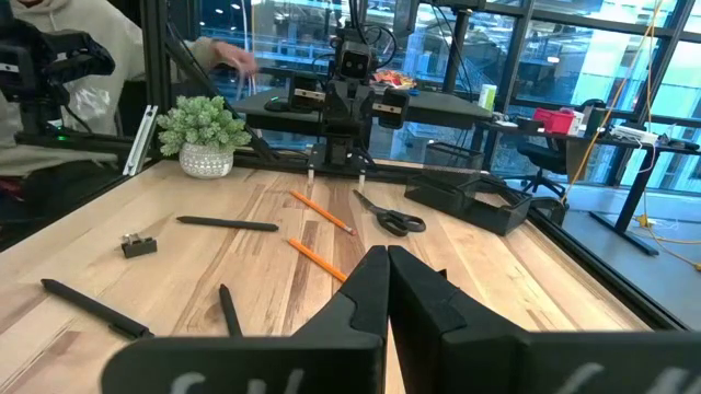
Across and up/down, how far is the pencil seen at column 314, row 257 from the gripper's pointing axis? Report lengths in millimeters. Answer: 63 mm left, 170 mm down
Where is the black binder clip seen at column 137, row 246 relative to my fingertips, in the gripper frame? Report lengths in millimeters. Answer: 261 mm left, 139 mm down, 260 mm forward
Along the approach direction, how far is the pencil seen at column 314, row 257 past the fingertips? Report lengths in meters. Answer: 0.291 m
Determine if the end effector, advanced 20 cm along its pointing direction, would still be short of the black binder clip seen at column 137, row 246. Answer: yep
